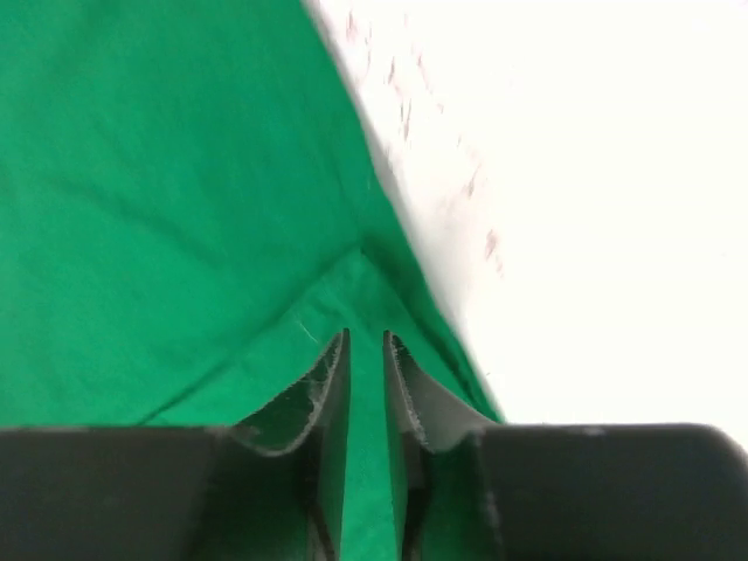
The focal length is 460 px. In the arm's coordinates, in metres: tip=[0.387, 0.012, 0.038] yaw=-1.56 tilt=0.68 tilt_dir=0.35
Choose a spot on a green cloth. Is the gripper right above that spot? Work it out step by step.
Green cloth: at (199, 222)
Where the gripper would land: (383, 322)
Gap right in the image ~ -0.074 m
Gap up in the image ~ 0.036 m
Image right, in the arm's axes = (cos(yaw), sin(yaw)) = (cos(-1.56), sin(-1.56)) = (0.011, -1.000)
Image up, in the arm's axes = (-sin(yaw), cos(yaw)) = (1.000, 0.011)
Move = gap right * image right + gap up * image up = -0.074 * (0.011, -1.000) + 0.036 * (1.000, 0.011) = (0.035, 0.074) m
Target = tip + move = (0.387, 0.012) + (0.035, 0.074) = (0.422, 0.086) m
Distance to move = sqrt(0.035**2 + 0.074**2) = 0.082 m
Lined up (within 0.02 m)? 0.082 >= 0.02, so no
